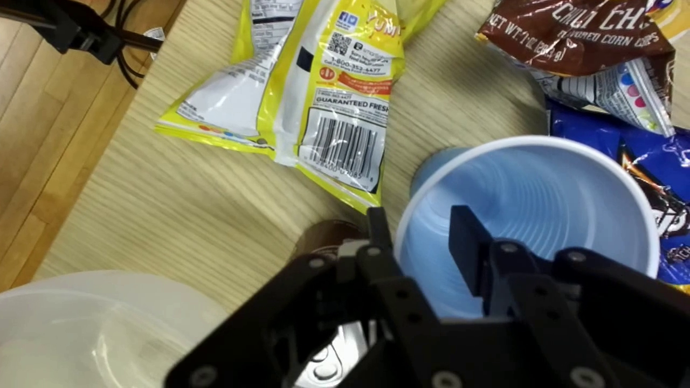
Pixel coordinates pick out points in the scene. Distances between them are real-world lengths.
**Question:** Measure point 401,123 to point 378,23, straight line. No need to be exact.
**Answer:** approximately 7 centimeters

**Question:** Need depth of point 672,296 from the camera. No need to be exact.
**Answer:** approximately 10 centimeters

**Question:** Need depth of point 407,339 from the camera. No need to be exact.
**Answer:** approximately 8 centimeters

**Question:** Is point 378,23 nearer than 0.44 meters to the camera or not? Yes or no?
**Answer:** yes

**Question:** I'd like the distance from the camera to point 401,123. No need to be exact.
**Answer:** approximately 25 centimeters

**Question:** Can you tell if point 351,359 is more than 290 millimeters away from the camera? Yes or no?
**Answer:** no

